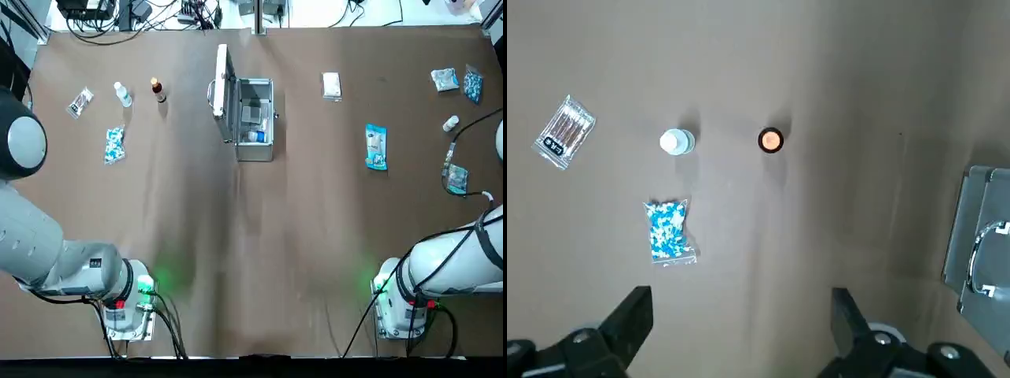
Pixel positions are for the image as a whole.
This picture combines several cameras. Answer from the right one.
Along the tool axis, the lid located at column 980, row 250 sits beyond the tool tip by twenty-nine centimetres.
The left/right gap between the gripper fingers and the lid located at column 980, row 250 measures thirty-three centimetres to the right.
